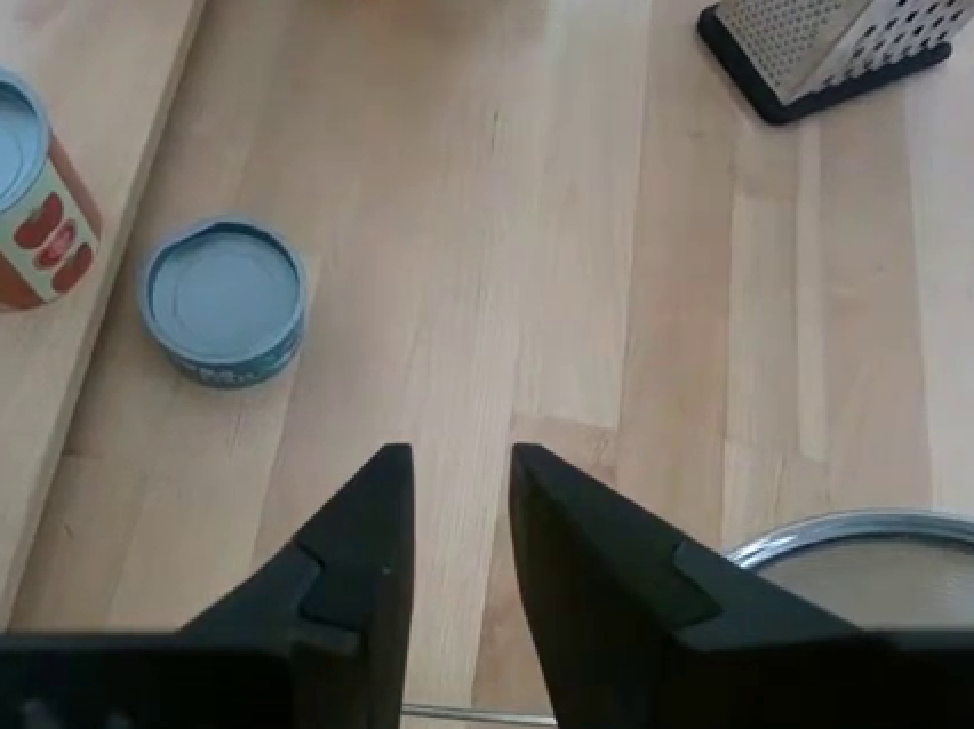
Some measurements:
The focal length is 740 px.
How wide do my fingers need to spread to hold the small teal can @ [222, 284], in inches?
~2.5 inches.
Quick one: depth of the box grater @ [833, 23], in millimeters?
~331 millimeters.
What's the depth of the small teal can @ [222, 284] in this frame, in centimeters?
~29.7 centimeters.
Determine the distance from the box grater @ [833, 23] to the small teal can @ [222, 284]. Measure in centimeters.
~29.6 centimeters.
